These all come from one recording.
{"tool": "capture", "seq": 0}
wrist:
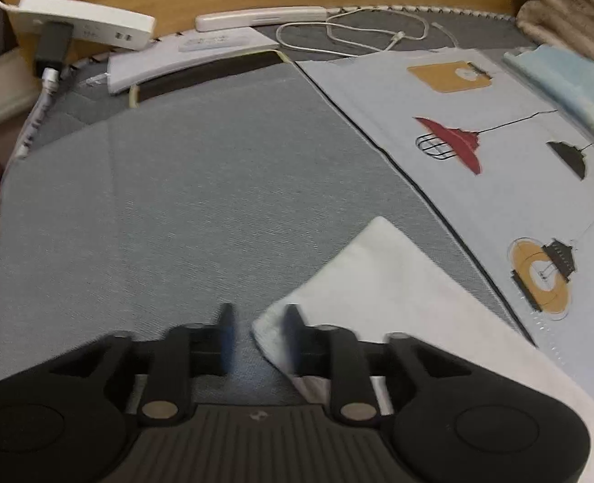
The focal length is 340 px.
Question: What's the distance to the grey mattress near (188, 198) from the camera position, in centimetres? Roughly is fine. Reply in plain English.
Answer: Approximately 23 cm.

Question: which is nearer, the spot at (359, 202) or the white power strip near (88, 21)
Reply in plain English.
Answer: The spot at (359, 202) is closer to the camera.

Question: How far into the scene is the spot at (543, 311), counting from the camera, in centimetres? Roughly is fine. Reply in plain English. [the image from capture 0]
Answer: The camera is 18 cm from the spot at (543, 311).

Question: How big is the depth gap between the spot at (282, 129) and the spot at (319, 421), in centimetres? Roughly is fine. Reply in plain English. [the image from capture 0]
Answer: By about 21 cm.

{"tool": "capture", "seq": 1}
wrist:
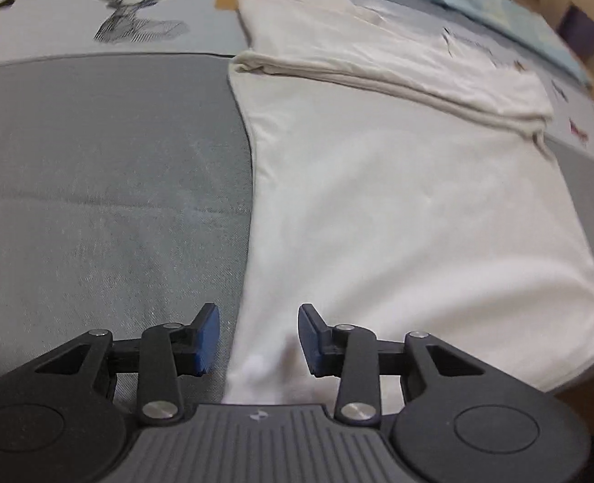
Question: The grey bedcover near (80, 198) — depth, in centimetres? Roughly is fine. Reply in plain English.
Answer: 22 cm, roughly.

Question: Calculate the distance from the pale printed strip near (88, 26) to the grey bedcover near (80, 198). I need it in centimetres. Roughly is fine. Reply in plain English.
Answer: It's about 30 cm.

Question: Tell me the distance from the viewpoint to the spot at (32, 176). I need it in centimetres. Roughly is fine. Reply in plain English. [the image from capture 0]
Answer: Estimated at 24 cm.

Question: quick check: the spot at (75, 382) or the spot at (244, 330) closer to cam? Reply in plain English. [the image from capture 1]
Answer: The spot at (75, 382), it seems.

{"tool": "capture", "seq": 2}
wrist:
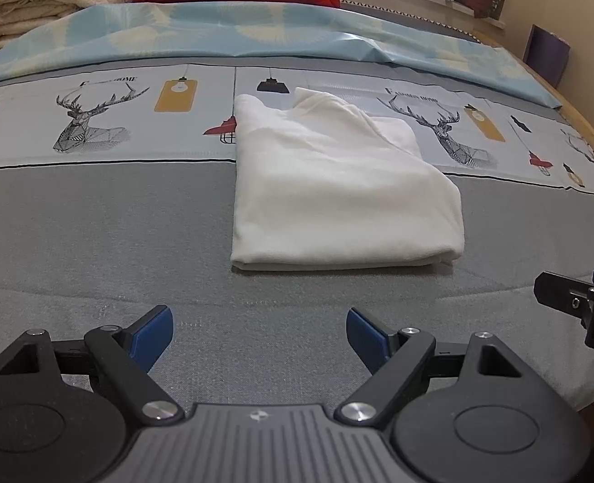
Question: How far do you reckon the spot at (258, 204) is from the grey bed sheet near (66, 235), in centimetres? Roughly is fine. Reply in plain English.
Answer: Estimated: 20 cm.

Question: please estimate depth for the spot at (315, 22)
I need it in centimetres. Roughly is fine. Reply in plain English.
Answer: About 74 cm from the camera.

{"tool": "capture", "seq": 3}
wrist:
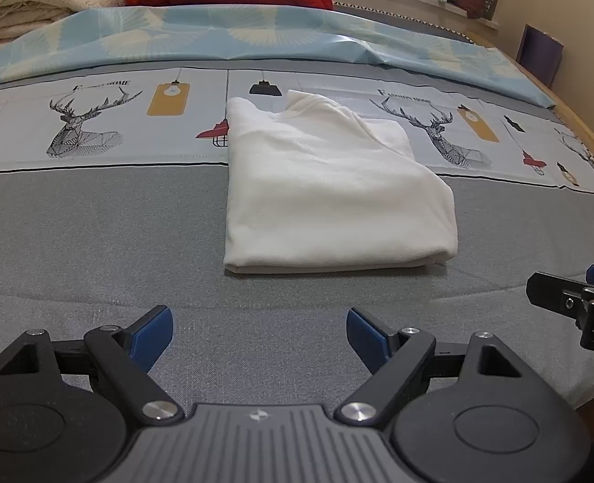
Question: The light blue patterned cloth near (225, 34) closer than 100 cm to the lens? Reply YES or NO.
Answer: YES.

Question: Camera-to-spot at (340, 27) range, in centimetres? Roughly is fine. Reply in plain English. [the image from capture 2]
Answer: About 75 cm from the camera.

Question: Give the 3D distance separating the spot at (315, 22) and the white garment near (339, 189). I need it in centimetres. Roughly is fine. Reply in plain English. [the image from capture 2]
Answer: approx 66 cm

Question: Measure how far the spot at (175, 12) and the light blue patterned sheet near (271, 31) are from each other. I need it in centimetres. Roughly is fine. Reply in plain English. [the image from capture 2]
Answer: About 26 cm.

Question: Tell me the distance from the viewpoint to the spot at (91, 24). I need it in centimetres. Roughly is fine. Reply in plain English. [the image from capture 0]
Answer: Depth: 30 cm.

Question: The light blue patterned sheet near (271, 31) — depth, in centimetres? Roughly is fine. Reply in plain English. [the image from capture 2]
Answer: Its depth is about 68 cm.

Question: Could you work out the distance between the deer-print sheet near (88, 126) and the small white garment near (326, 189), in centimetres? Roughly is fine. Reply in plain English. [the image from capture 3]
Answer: About 37 cm apart.

